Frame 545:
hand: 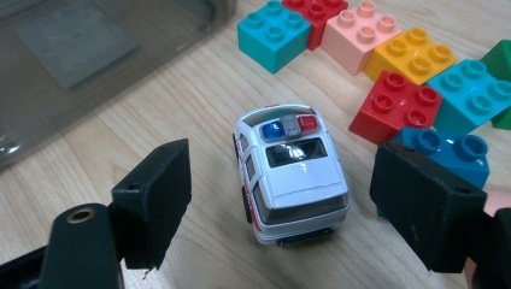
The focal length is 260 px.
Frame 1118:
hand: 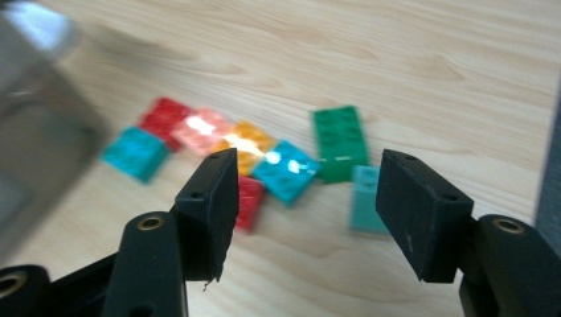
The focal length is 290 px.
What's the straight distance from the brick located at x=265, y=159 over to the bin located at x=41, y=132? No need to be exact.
20 centimetres
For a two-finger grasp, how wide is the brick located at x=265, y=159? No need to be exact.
3 centimetres
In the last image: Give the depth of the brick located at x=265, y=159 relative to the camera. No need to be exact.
18 centimetres
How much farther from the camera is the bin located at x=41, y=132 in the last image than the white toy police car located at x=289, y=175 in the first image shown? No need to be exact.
15 centimetres
